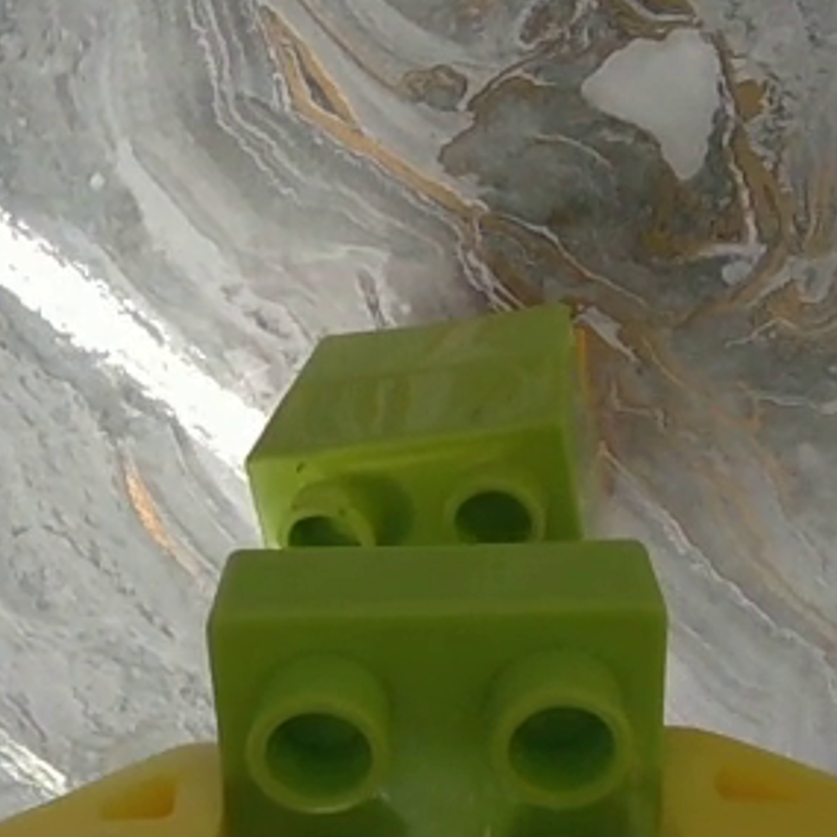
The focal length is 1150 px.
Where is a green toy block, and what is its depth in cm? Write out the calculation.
Pixel: (439, 712)
Edge pixels: (227, 801), (656, 801)
Size in the image = 656 - 227 = 429 px
Real size: about 3.0 cm
Depth = focal length * real size / size in the image = 1150 * 3.0 / 429 = 8.0 cm
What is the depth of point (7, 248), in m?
0.189
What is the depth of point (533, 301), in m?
0.181
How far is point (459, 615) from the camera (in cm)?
7.6
